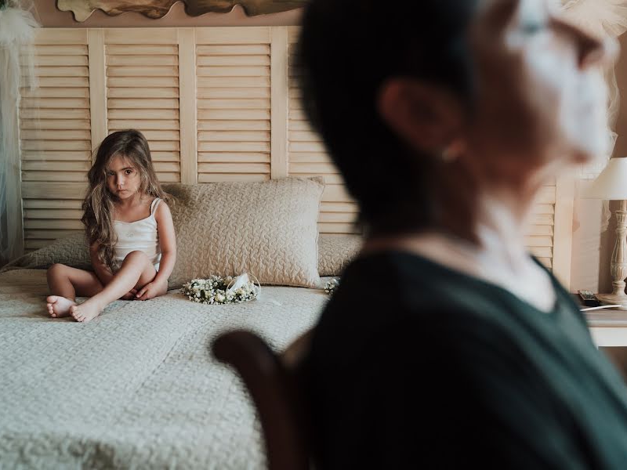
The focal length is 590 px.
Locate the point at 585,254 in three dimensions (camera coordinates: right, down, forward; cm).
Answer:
(129, 9, 283)

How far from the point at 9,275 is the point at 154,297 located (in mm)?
737

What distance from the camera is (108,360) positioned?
1431mm

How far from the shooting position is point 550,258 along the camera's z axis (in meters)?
2.84

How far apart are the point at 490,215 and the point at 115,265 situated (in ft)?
7.21

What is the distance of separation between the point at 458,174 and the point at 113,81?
2784 millimetres

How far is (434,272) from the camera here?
42 centimetres

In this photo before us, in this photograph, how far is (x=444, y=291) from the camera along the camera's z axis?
407mm

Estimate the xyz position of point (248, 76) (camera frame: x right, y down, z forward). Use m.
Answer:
(-0.32, -0.78, 2.88)

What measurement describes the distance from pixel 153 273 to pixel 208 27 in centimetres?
128

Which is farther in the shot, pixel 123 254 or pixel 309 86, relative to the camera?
pixel 123 254

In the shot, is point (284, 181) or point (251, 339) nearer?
point (251, 339)

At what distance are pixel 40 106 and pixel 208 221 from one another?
1190 mm

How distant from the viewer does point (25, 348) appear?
153 cm

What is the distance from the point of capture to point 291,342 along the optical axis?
62.9 inches

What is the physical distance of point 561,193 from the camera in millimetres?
2765

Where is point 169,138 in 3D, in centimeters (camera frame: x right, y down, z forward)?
(-72, -48, 293)

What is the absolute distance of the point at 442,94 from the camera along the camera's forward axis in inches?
17.0

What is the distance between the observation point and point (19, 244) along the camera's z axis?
300 centimetres

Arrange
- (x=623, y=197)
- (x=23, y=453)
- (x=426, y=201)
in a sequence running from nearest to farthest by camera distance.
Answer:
(x=426, y=201) < (x=23, y=453) < (x=623, y=197)

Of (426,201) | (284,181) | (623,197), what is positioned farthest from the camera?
(284,181)

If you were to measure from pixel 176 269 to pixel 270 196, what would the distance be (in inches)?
19.8

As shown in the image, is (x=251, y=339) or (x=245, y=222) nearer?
(x=251, y=339)
